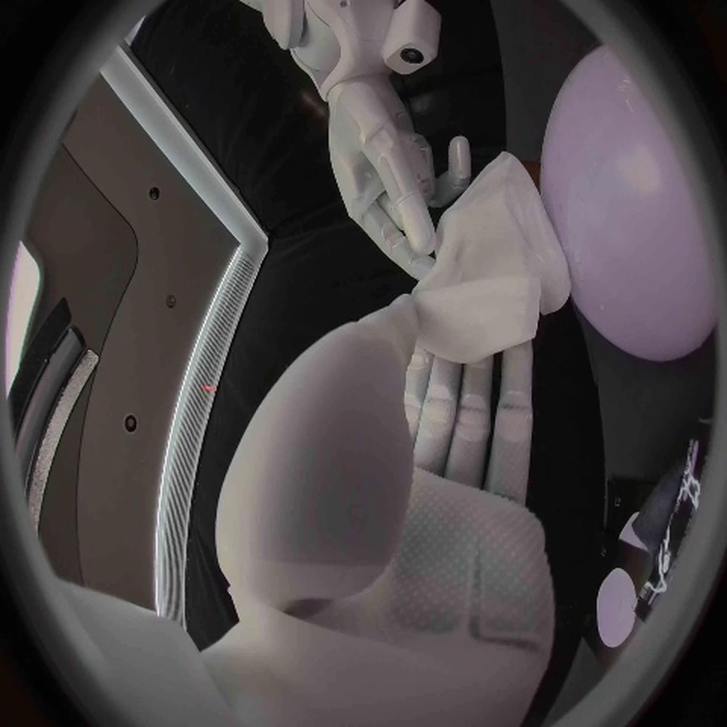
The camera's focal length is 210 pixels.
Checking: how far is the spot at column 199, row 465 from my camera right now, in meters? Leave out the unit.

0.971

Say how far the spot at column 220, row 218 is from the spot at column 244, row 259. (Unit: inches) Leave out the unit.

11.5

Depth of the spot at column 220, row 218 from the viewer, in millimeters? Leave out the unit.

1042

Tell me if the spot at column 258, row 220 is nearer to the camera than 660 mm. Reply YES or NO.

NO.

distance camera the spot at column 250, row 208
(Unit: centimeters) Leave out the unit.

121.2

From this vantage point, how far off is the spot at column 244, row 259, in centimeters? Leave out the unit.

122.8

